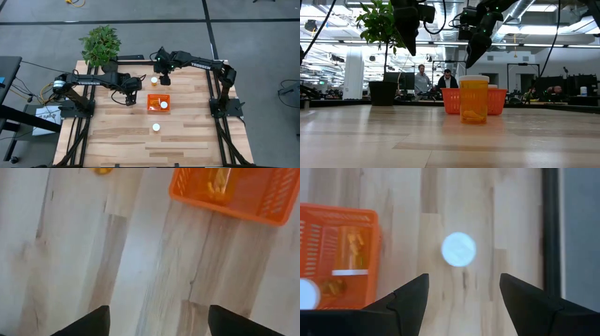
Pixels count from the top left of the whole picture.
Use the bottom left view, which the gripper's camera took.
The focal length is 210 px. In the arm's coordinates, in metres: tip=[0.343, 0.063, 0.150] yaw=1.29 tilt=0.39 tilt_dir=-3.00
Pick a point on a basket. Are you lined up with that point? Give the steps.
Basket: pixel (236, 189)
Spot straight below the gripper: (170, 294)
Error right in the picture ~ 0.078 m
Error up in the picture ~ 0.126 m
Picture right, in the arm's axes = (cos(yaw), sin(yaw)) = (cos(1.29), sin(1.29)) = (0.277, 0.961)
Picture up, in the arm's axes = (-sin(yaw), cos(yaw)) = (-0.961, 0.277)
Move = error right * picture right + error up * picture up = 0.078 * (0.277, 0.961) + 0.126 * (-0.961, 0.277) = (-0.099, 0.110) m
Goal = tip + move = (0.343, 0.063) + (-0.099, 0.110) = (0.244, 0.173) m
Distance to move = sqrt((-0.099)**2 + 0.110**2) = 0.148 m
Lined up (within 0.02 m)? 0.148 >= 0.02, so no
